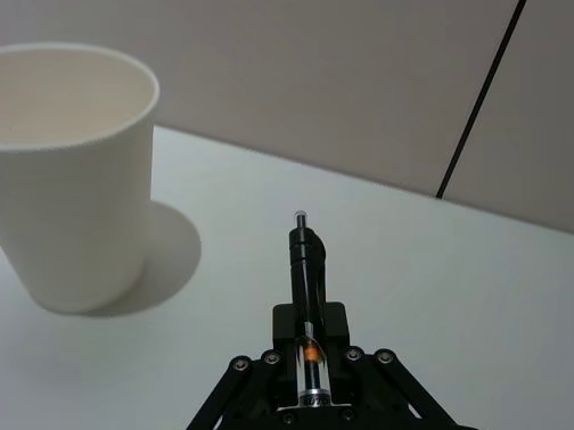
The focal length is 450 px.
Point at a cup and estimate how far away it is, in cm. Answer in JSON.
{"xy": [56, 171], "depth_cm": 17.7}
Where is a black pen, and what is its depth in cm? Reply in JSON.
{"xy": [306, 263], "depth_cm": 16.7}
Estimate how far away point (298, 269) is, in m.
0.166
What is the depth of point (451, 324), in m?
0.259
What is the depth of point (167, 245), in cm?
27.9
